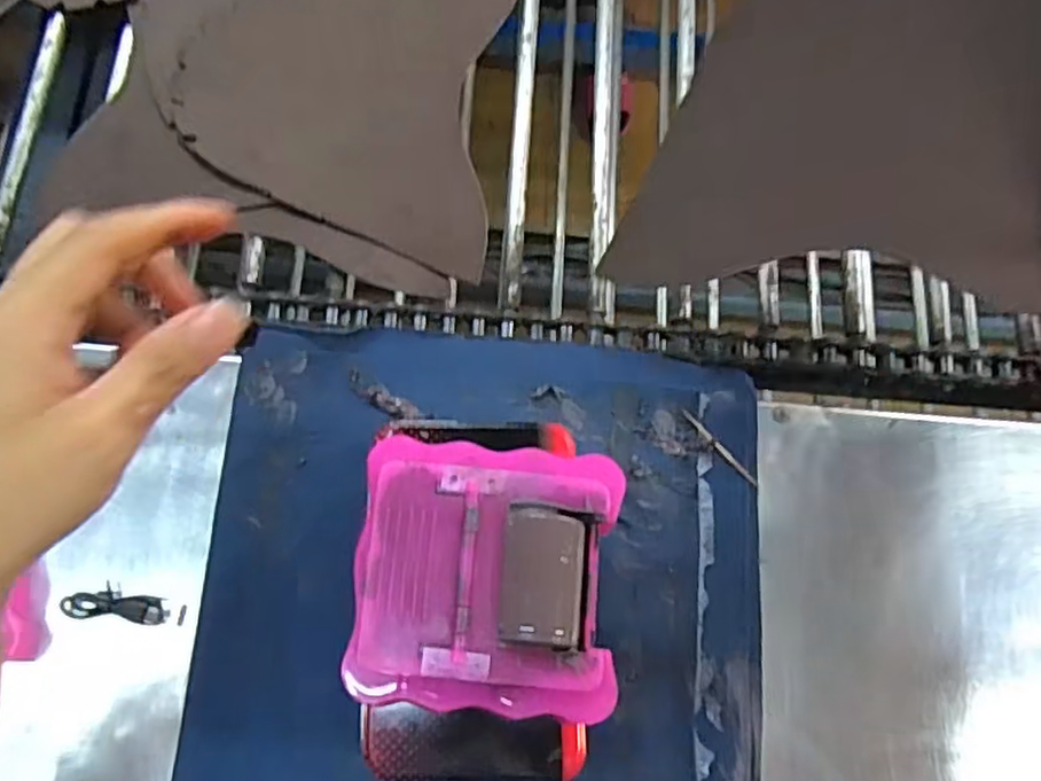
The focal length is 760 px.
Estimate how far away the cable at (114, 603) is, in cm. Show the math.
Edges: (60, 601), (170, 611)
True size ≈ 6.2 cm
Size in pixels = √((170 - 60)² + (611 - 601)²) = 110 px
Depth = focal length · true size / size in pixels = 760 · 6.2 / 110 = 42.8 cm
